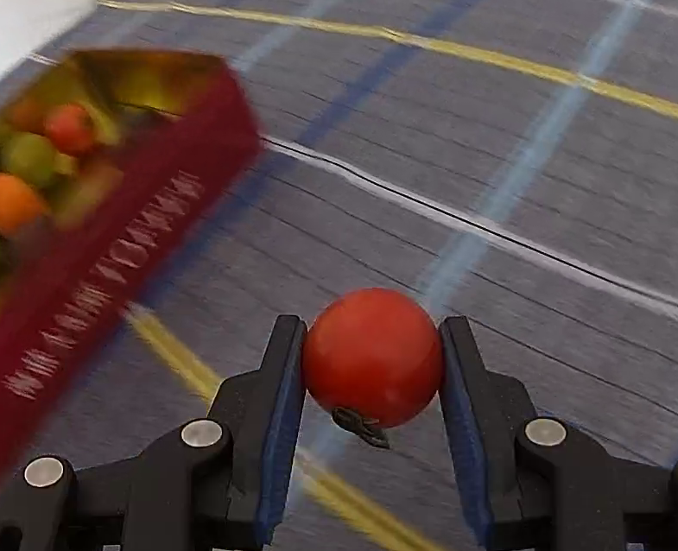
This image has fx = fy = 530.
**How much is the distance from the surface at [623, 388] to the surface at [376, 223], in centimetres? No need to be exact. Reply in plain English.**
Best guess: 12cm.

**How much is the distance from the surface at [436, 345] to the surface at [545, 66], in centimetres? No need to be exact. Reply in plain English.**
Best guess: 21cm.

**How much is the distance from the surface at [572, 219] to the surface at [445, 38], in centimetres? No need to be exact. Reply in plain English.**
Best guess: 16cm.

**Which one is more distant from the lens: the surface at [445, 38] or the surface at [436, 345]? Reply in plain English.**
My answer is the surface at [445, 38].

**The surface at [545, 66] vs the surface at [179, 374], which is nearer the lens? Reply in plain English.**
The surface at [179, 374], I think.

**In this image, which is closer: the surface at [623, 388] or the surface at [572, 219]? Reply in plain English.**
The surface at [623, 388] is the nearer one.

